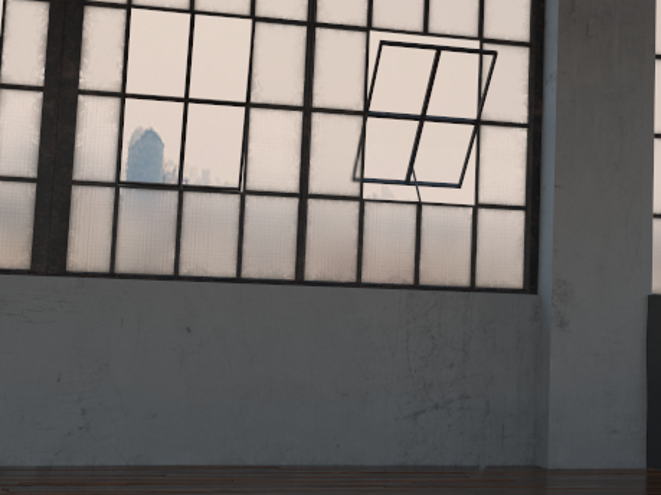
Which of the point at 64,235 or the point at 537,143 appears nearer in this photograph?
the point at 64,235

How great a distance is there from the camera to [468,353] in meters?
6.64

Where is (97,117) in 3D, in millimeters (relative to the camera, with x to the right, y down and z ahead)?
(-1143, -649, 6473)

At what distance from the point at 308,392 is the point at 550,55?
2177mm

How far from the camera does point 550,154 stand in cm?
665

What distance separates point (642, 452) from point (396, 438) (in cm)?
129

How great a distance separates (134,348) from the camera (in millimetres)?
6371

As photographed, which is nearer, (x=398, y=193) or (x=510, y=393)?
(x=510, y=393)

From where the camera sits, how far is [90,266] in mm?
6431

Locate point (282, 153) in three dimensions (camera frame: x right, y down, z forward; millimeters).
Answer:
(-239, -486, 6611)

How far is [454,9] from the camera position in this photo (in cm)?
680

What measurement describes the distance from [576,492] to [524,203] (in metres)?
1.81

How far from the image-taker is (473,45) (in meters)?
17.3

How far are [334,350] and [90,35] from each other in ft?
6.53

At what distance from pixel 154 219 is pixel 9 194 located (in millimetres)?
690

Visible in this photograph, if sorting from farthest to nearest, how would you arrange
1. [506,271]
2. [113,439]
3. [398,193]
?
[398,193] → [506,271] → [113,439]

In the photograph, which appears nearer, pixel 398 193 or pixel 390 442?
pixel 390 442

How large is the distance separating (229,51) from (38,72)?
0.93 metres

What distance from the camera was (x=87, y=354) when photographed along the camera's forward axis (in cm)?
633

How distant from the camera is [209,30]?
21.2 ft

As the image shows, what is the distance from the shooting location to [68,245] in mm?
6420

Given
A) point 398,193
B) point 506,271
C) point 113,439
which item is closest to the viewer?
point 113,439

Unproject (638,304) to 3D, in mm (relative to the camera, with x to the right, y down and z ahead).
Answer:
(1620, 304, 6618)
